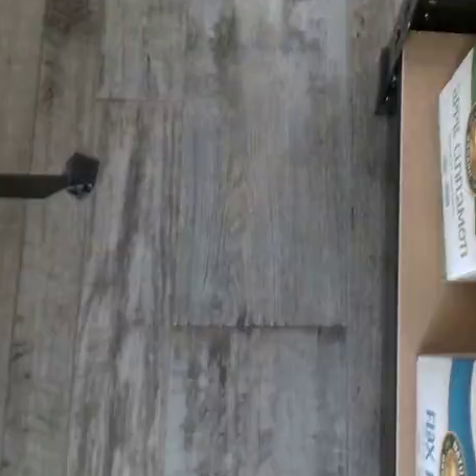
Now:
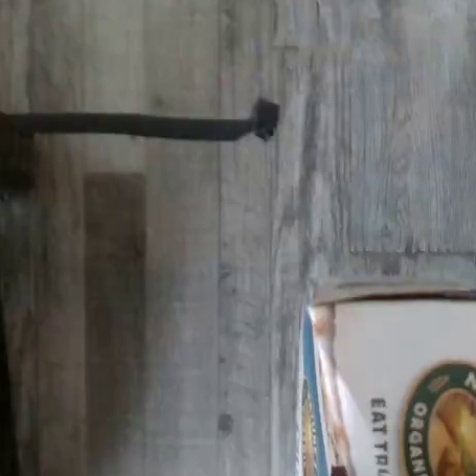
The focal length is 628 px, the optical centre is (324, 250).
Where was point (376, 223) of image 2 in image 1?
[204, 292]
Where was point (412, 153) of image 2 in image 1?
[248, 214]
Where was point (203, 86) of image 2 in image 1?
[13, 137]
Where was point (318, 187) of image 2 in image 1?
[138, 251]
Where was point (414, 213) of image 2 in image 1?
[249, 282]
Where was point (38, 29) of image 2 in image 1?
out of view
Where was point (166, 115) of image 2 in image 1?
out of view
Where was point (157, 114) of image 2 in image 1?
out of view
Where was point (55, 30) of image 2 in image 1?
out of view
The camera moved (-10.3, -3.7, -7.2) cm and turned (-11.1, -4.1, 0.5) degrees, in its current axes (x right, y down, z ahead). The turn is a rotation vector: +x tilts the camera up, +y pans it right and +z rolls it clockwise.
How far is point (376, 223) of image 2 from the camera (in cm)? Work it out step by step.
In image 1: (204, 292)
Lens distortion: small
With the camera's turn undone = (204, 292) rotated by (11.1, 4.1, -0.5) degrees = (249, 171)
Parallax in x = 249 − 376 = -127 px
Pixels from centre = 249 − 324 = -75 px
Depth = (focal length × move right − pixels from centre × move ahead) ÷ parallax = (628 × (-10.3) − (-75) × (-7.2)) ÷ (-127) = (-6468.4 − 540) ÷ (-127) = -7008.4 ÷ (-127) = 55.2 cm
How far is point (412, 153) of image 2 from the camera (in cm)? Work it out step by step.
In image 1: (248, 214)
Lens distortion: small
With the camera's turn undone = (248, 214) rotated by (11.1, 4.1, -0.5) degrees = (291, 90)
Parallax in x = 291 − 412 = -121 px
Pixels from centre = 291 − 324 = -33 px
Depth = (focal length × move right − pixels from centre × move ahead) ÷ parallax = (628 × (-10.3) − (-33) × (-7.2)) ÷ (-121) = (-6468.4 − 237.6) ÷ (-121) = -6706 ÷ (-121) = 55.4 cm
